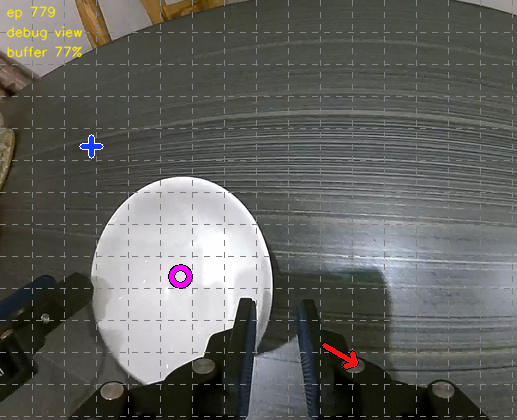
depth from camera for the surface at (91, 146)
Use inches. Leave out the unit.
10.1

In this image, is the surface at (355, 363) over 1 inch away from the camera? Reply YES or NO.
YES

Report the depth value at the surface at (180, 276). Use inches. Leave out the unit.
5.8

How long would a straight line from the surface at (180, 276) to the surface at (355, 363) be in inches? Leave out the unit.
3.9

